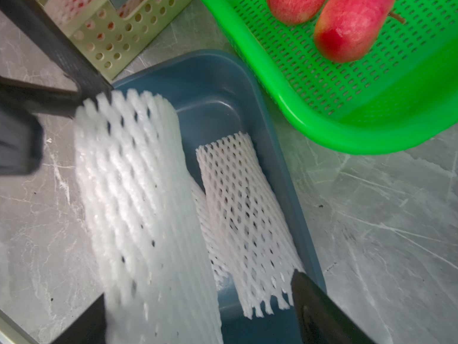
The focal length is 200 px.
Measured along the approach axis, the fingertips are short of the dark blue tray seen at (206, 82) by 0.169 meters.
In the photo, the green basket seen at (372, 105) is found to the right of the gripper.
Relative to where the gripper currently aims, the dark blue tray seen at (206, 82) lies 0.009 meters left and 0.071 meters up.
